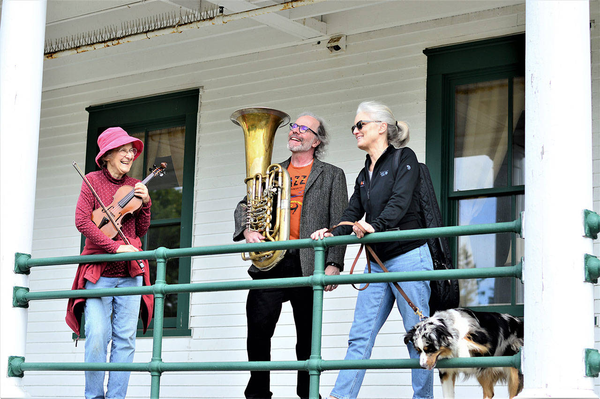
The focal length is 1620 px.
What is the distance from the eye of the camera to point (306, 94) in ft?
53.3

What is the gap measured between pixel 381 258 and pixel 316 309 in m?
1.30

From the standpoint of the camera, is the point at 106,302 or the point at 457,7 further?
the point at 457,7

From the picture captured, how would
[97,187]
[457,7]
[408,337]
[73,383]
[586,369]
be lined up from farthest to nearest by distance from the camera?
1. [73,383]
2. [457,7]
3. [97,187]
4. [408,337]
5. [586,369]

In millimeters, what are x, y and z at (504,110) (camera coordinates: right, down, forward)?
(1824, -794, 14453)

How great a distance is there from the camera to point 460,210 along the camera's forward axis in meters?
14.6

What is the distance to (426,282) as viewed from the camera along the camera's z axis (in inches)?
413

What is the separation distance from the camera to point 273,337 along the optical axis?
15711 mm

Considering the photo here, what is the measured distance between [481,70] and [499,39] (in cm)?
37

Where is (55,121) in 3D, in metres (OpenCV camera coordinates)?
(-2.93, -0.94, 19.41)

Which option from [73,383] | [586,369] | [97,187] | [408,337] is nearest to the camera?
[586,369]

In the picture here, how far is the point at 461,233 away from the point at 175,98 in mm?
9403

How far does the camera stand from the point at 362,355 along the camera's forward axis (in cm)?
1034

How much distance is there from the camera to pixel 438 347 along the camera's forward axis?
9.11 meters

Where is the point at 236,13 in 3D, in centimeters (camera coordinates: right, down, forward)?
(-57, -165, 1438)

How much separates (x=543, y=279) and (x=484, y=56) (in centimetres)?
676

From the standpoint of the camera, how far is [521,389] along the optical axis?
1036 cm

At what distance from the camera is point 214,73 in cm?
1747

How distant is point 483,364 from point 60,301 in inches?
423

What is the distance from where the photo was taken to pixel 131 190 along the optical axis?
1141cm

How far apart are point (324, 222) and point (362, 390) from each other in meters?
3.23

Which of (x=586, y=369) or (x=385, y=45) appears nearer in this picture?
(x=586, y=369)
